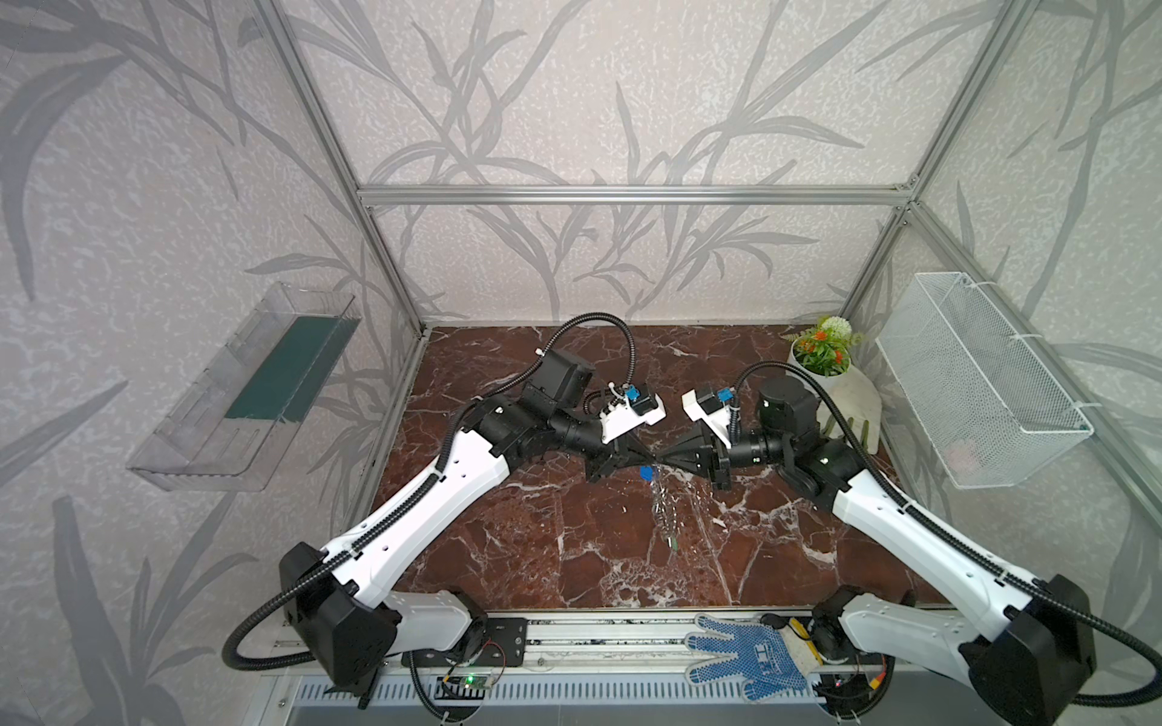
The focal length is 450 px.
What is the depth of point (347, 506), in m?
0.96
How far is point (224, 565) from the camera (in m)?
0.66
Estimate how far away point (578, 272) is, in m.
1.16
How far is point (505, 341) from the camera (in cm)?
120.8
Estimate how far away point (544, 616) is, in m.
0.79
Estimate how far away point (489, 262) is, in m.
1.13
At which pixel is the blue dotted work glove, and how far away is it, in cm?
(782, 662), 71.8 cm
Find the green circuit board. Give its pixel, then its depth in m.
(473, 680), 0.717 m
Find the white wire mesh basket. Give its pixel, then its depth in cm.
(992, 408), 64.6 cm
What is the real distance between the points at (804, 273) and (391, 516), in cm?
110.0
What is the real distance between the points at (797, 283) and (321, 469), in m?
1.20
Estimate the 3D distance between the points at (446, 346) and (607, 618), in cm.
77.6
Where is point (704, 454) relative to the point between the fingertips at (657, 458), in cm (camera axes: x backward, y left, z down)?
3.9, -6.1, -1.3
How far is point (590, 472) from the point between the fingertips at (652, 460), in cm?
10.7
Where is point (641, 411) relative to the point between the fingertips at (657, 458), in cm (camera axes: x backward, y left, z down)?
8.1, 3.0, -7.8
